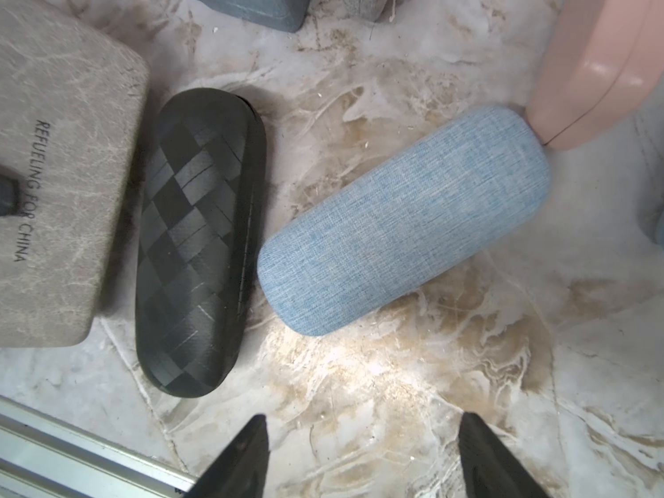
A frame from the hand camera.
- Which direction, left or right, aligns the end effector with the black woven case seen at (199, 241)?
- The black woven case seen at (199, 241)? left.
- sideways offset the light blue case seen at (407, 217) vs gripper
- 1.9 cm right, more or less.
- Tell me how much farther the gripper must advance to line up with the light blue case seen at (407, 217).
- 7.6 cm more.
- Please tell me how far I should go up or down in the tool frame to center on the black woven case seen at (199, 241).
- You'd move 2.8 cm up.
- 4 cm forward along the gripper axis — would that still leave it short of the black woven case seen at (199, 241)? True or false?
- true
